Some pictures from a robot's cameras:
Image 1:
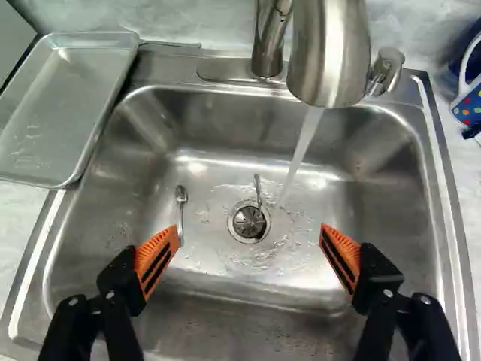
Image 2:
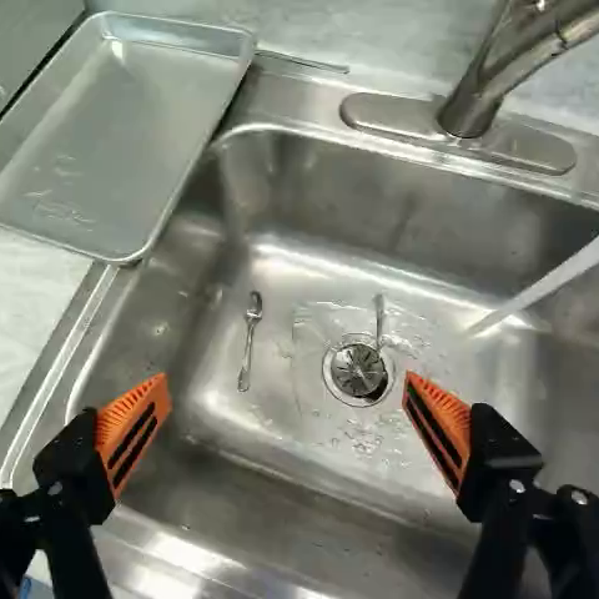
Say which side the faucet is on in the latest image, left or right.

Right

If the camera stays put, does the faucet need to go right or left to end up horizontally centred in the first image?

Left

